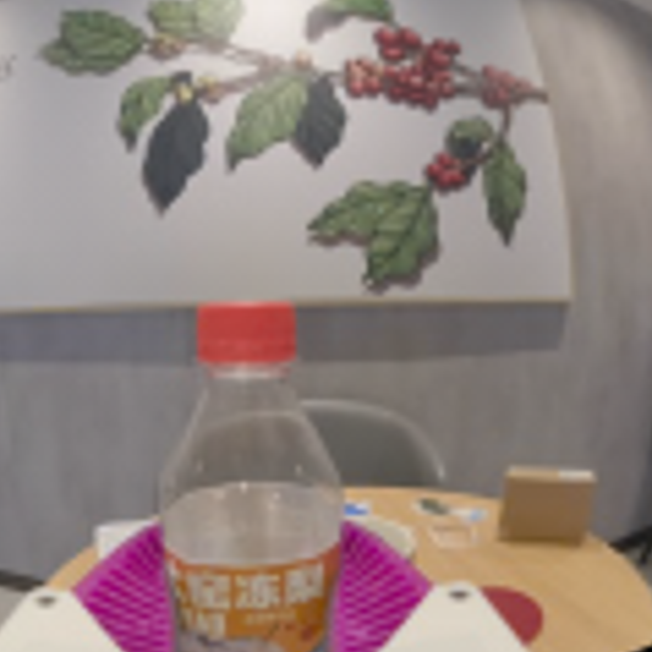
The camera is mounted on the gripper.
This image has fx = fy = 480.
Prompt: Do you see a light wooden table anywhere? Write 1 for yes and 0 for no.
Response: 1

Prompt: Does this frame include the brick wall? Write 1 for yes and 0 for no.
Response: 0

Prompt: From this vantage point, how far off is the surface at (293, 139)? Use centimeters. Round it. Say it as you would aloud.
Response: one hundred thirty-three centimetres

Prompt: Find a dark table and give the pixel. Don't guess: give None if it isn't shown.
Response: None

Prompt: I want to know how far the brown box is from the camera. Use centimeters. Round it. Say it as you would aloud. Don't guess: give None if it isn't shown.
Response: forty-five centimetres

